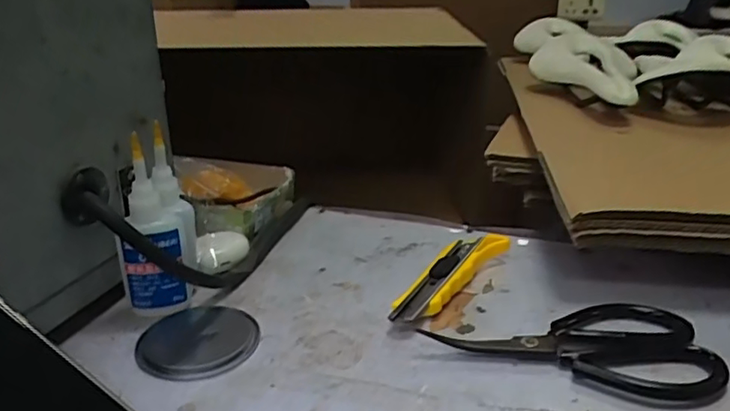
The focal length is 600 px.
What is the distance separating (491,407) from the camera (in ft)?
1.167

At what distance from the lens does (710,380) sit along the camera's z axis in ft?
1.177

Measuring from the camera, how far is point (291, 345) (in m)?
0.421

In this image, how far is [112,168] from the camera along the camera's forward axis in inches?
17.50

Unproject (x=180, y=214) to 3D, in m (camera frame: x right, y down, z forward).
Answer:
(-0.140, 0.007, 0.454)

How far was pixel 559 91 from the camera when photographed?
31.97 inches

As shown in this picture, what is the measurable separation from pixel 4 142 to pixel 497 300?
0.354 metres

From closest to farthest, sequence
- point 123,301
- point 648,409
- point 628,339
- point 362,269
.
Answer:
1. point 648,409
2. point 628,339
3. point 123,301
4. point 362,269

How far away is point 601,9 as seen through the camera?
124.5cm

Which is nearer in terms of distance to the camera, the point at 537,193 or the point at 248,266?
the point at 248,266

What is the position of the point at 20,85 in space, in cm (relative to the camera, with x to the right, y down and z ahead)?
(-20.8, -7.3, 36.2)

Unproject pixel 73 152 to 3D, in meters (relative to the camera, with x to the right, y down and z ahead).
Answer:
(-0.197, -0.036, 0.406)

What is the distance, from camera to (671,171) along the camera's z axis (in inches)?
25.17

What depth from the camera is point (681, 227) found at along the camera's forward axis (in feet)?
1.406

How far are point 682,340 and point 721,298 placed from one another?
0.094 metres

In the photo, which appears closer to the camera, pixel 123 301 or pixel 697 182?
pixel 123 301

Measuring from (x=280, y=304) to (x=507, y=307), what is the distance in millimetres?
176

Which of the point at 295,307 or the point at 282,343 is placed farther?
the point at 295,307

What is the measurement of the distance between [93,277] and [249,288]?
0.393ft

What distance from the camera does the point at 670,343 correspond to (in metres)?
0.397

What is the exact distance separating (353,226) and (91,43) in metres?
0.293

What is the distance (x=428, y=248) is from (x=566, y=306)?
146 mm

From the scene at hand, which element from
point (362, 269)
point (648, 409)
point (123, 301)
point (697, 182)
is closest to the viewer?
point (648, 409)
